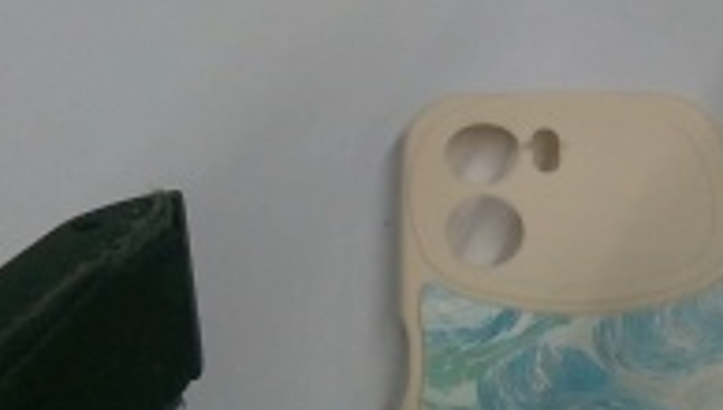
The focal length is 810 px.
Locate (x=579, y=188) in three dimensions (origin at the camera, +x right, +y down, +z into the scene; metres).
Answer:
(0.053, -0.004, 0.190)

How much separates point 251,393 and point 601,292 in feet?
0.266

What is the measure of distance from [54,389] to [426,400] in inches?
4.31

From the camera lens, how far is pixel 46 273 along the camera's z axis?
7.7 centimetres

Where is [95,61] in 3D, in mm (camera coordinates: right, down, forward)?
(-71, -40, 236)

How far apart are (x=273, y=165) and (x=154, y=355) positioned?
13.2cm

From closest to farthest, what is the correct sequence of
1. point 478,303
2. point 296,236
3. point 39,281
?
point 39,281, point 478,303, point 296,236

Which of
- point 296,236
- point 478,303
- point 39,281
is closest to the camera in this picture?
point 39,281

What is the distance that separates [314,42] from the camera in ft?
0.763

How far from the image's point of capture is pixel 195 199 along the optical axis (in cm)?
21.4

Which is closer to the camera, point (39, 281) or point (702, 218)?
point (39, 281)

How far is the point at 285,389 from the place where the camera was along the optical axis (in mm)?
188

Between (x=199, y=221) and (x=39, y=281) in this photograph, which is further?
(x=199, y=221)

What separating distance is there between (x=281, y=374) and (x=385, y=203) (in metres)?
0.048

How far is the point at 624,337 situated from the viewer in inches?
6.75

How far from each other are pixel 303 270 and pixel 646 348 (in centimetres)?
8.3

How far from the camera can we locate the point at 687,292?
0.175 m

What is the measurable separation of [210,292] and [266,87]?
59 mm

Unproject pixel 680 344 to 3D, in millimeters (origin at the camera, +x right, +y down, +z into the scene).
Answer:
(69, 31, 169)

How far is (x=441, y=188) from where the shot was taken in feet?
0.638

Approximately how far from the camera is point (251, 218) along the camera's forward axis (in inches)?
8.23

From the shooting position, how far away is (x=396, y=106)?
0.220 m

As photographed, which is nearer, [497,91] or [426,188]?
[426,188]
